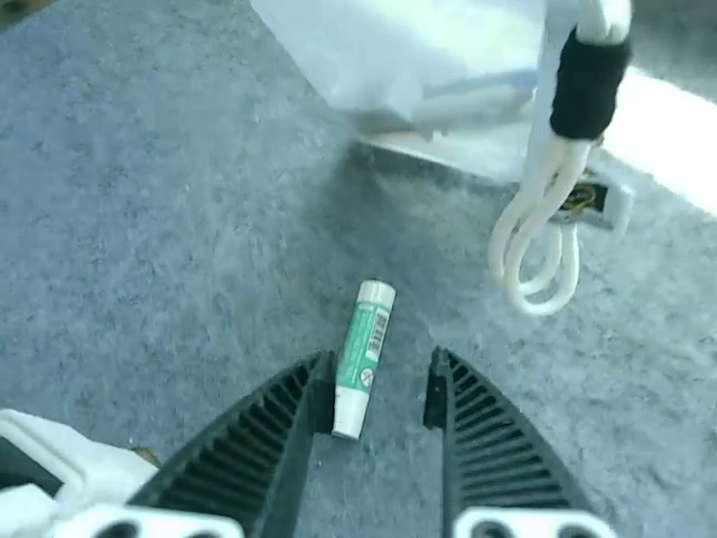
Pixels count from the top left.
The glue stick seen at (364,356) width? (in metres) A rough figure will do.
Answer: About 0.02 m, judging by the image.
I need the length of the glue stick seen at (364,356). (in metres) A rough figure will do.
Answer: Best guess, 0.08 m.
Need depth of the glue stick seen at (364,356) from the camera. (in metres) A rough figure will do.
Answer: Approximately 0.25 m.
